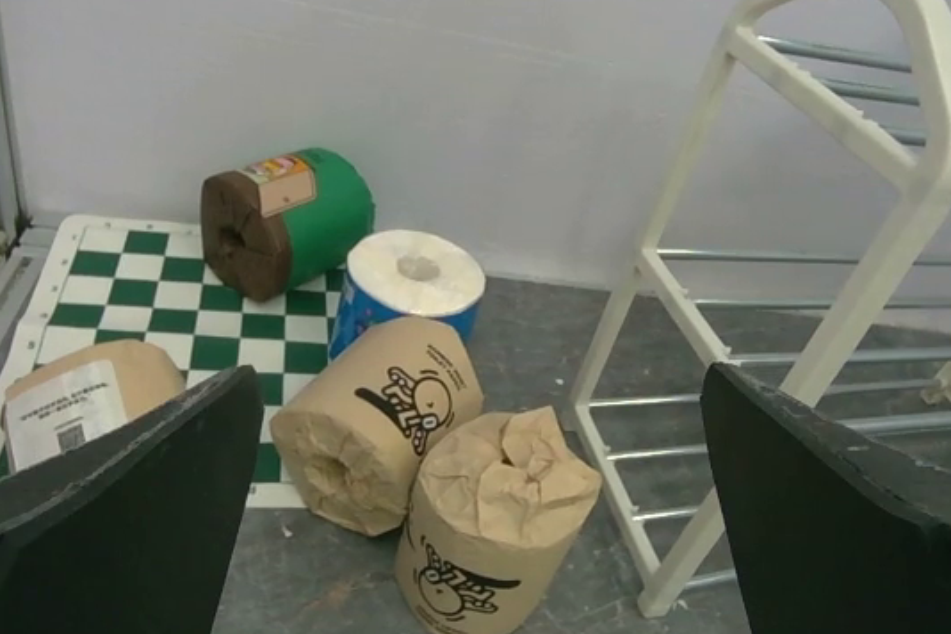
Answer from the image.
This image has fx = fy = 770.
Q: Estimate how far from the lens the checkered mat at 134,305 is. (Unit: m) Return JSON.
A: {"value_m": 0.656}
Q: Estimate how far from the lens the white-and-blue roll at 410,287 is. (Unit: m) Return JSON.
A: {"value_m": 0.599}
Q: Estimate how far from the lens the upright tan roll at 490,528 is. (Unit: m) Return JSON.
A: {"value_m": 0.428}
